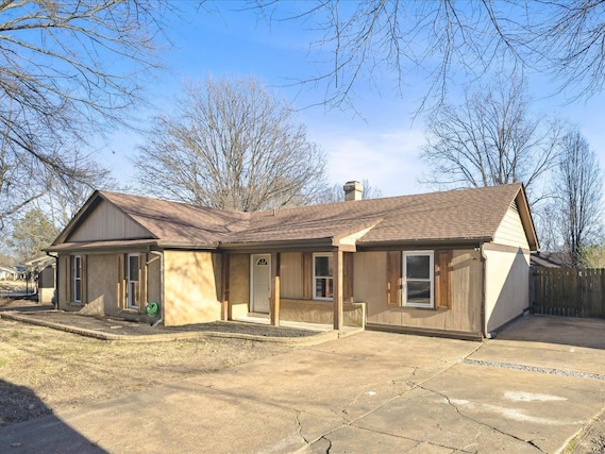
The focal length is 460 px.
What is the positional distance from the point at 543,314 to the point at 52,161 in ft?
55.2

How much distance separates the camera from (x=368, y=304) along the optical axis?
13.0 metres

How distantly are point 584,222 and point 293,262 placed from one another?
23431 mm

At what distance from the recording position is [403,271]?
12.4 meters

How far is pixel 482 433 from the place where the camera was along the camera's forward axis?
510 cm

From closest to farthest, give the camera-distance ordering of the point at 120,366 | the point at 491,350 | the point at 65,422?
the point at 65,422 < the point at 120,366 < the point at 491,350

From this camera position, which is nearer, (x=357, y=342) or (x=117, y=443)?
(x=117, y=443)

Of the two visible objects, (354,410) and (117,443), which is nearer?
(117,443)

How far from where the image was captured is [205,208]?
19489mm

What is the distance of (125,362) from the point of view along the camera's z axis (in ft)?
29.1

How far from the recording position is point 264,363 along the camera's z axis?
8876mm

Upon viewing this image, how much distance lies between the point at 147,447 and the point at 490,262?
31.9 ft

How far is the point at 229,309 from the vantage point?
15043mm

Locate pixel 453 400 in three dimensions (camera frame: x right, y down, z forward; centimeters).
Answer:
(209, 240, 636)

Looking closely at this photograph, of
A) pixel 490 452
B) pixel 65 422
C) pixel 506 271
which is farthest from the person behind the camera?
pixel 506 271

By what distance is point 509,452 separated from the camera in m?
4.58

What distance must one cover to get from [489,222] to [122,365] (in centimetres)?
924

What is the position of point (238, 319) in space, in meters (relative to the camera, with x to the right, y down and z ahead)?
(-2.11, 3.06, 15.03)

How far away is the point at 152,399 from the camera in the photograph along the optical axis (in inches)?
253

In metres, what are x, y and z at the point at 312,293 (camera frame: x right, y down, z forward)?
(0.29, 2.07, 14.10)

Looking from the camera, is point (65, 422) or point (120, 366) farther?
point (120, 366)

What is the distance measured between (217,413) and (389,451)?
7.66 ft

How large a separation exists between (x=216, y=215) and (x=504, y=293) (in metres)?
11.4
